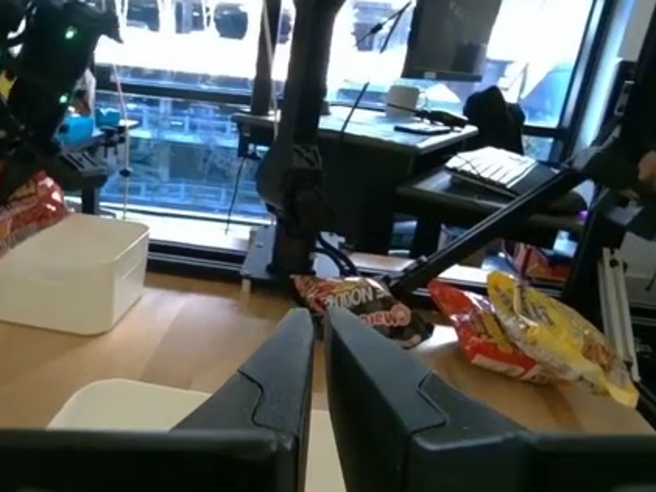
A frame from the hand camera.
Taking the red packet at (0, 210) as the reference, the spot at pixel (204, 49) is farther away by 99.2 inches.
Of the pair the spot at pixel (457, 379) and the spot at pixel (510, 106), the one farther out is the spot at pixel (510, 106).
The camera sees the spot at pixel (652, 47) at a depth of 22.2 inches.
